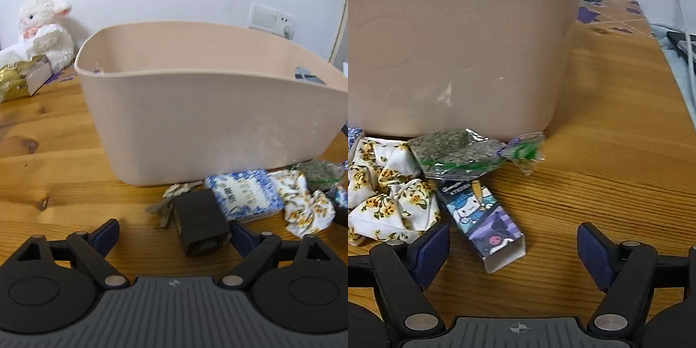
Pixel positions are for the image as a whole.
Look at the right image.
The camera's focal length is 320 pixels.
- The cartoon carton @ (484, 223) to the wooden table @ (606, 132), how far?
- Close to 13.5 cm.
- For my lab report, what is the width of the cartoon carton @ (484, 223)?
- 2.5 cm, roughly.
- Length of the cartoon carton @ (484, 223)?
- Around 5.2 cm, longest side.
- Which of the cartoon carton @ (484, 223) and the wooden table @ (606, 132) is at the greater distance from the camera?
- The wooden table, I'd say.
